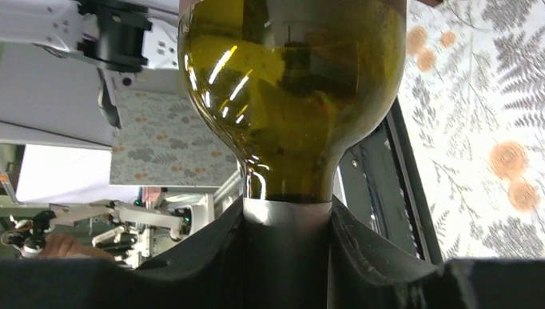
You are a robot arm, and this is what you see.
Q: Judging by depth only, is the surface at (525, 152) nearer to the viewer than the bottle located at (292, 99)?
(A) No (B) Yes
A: A
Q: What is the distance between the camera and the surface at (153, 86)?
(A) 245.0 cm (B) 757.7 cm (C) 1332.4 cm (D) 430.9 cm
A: A
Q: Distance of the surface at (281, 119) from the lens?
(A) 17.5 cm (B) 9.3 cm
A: B
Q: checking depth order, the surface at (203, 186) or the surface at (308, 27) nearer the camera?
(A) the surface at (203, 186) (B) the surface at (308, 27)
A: B
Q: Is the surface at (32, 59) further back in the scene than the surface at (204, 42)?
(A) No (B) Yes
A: B
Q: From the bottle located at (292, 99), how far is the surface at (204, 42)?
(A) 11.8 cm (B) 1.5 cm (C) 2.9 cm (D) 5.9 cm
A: C
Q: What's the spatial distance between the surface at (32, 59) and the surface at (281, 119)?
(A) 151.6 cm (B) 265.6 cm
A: B
